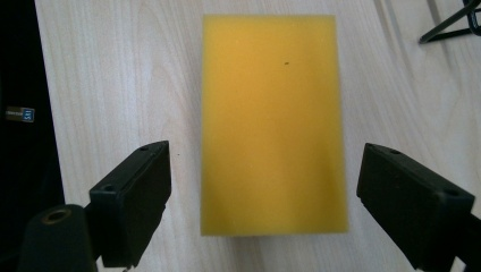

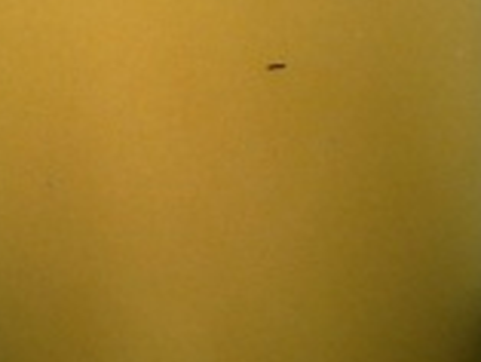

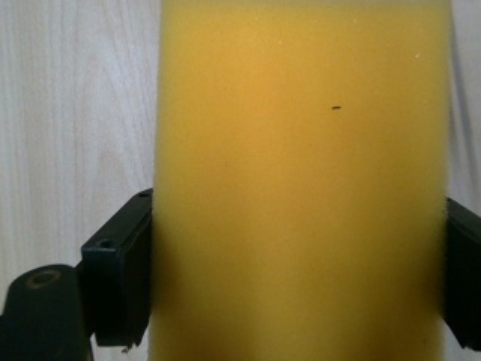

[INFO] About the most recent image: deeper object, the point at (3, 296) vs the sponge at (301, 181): The point at (3, 296)
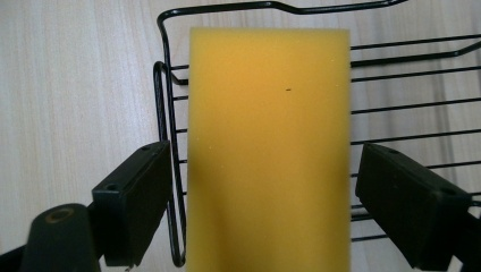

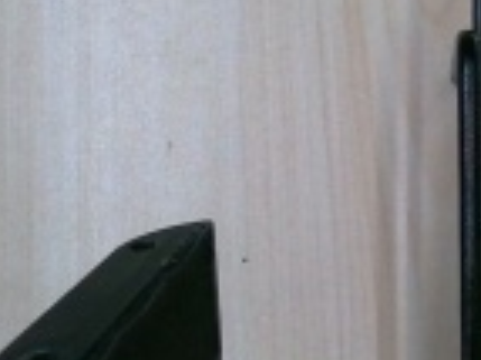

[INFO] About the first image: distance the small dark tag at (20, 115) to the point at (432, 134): 14.1 inches
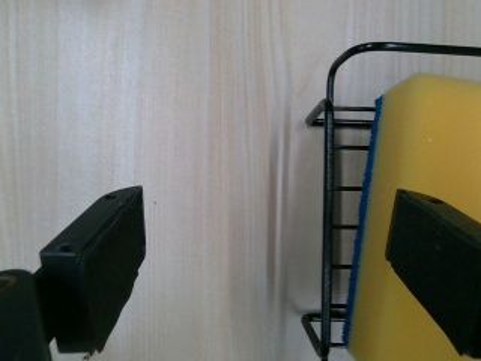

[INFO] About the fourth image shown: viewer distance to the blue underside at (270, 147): 4.1 inches
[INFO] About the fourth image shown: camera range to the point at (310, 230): 4.1 inches
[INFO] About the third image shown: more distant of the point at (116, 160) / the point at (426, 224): The point at (116, 160)
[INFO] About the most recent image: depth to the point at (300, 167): 7.1 inches
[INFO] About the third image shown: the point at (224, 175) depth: 2.5 inches
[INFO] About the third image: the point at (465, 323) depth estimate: 2.4 inches
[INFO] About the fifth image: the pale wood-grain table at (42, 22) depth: 7.8 inches
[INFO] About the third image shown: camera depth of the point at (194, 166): 2.6 inches
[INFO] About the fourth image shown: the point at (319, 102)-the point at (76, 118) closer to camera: The point at (319, 102)
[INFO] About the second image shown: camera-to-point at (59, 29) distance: 2.4 inches
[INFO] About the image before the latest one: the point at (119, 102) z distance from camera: 7.6 inches
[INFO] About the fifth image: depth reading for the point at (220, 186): 7.3 inches
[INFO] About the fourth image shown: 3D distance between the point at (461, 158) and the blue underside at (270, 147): 6.3 inches
